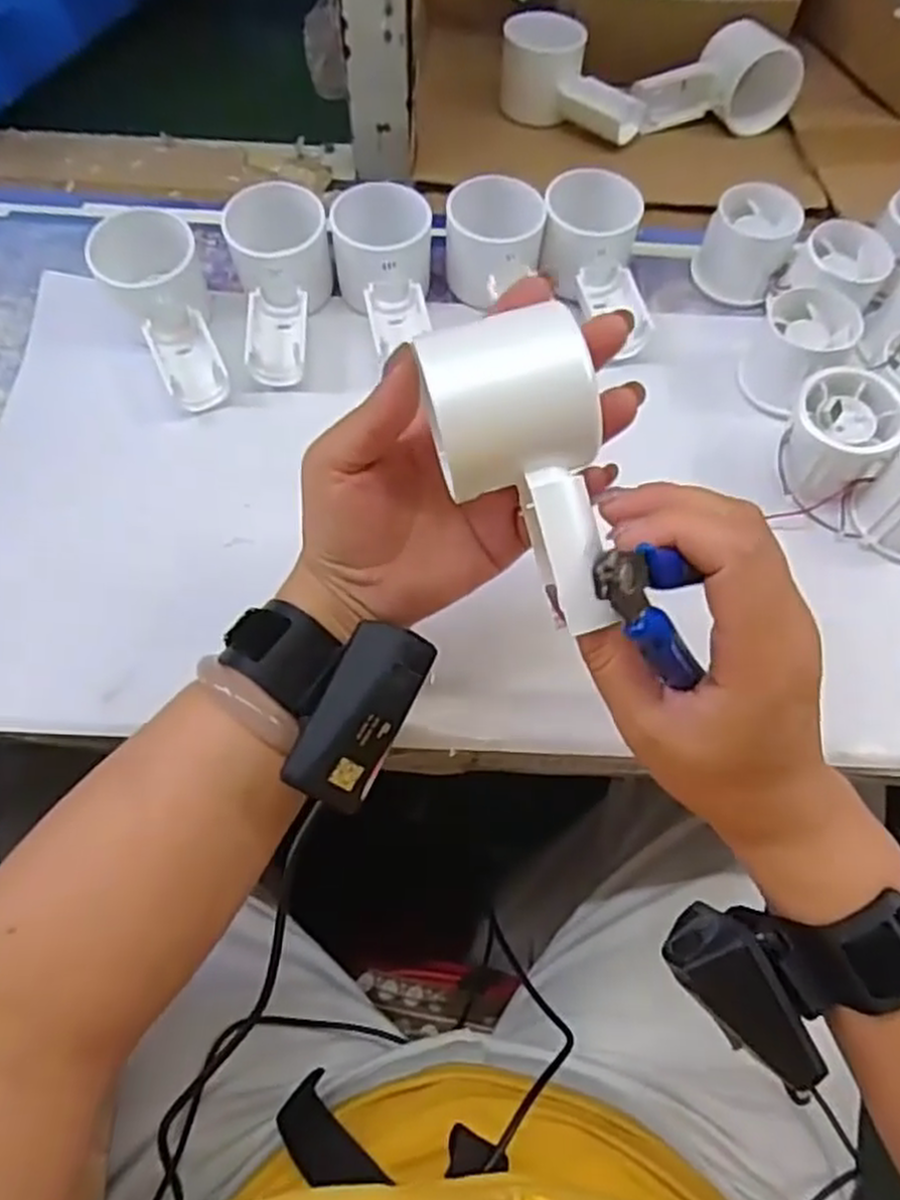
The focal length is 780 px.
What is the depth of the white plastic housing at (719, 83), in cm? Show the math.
Opposite edges: (643, 133), (788, 42)
Real size ~ 12.7 cm
Apparent size = sqrt((788 - 643)**2 + (133 - 42)**2) = 171 px
Depth = focal length * real size / apparent size = 780 * 12.7 / 171 = 57.9 cm
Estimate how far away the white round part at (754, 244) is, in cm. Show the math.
Opposite edges: (773, 184), (718, 303)
Real size ~ 8.5 cm
Apparent size = sqrt((773 - 718)**2 + (303 - 184)**2) = 131 px
Depth = focal length * real size / apparent size = 780 * 8.5 / 131 = 50.6 cm
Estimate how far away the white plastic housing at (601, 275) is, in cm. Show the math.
Opposite edges: (608, 170), (618, 359)
Real size ~ 11.9 cm
Apparent size = sqrt((618 - 608)**2 + (359 - 170)**2) = 189 px
Depth = focal length * real size / apparent size = 780 * 11.9 / 189 = 49.1 cm
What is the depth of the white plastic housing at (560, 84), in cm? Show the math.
Opposite edges: (500, 105), (643, 105)
Real size ~ 10.6 cm
Apparent size = 643 - 500 = 143 px
Depth = focal length * real size / apparent size = 780 * 10.6 / 143 = 57.8 cm
